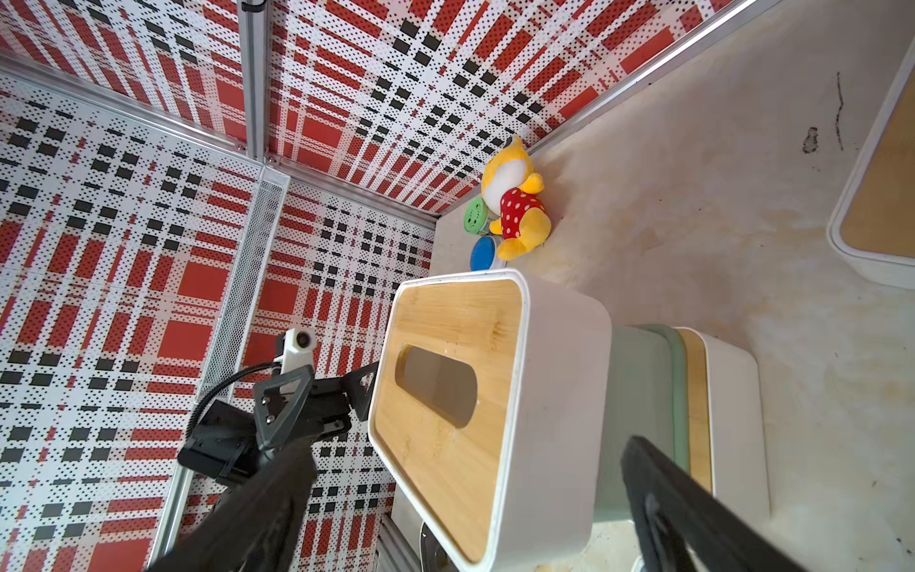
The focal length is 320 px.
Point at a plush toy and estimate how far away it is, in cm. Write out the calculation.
Location: (513, 185)
Edges: (503, 149), (527, 252)
Apparent size = √((527 − 503)² + (252 − 149)²) = 106 px
Actual size ≈ 16.4 cm
Distance from the camera = focal length × actual size / apparent size = 320 × 16.4 / 106 = 49.5 cm
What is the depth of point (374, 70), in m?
0.511
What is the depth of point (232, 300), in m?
0.677
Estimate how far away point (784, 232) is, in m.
0.266
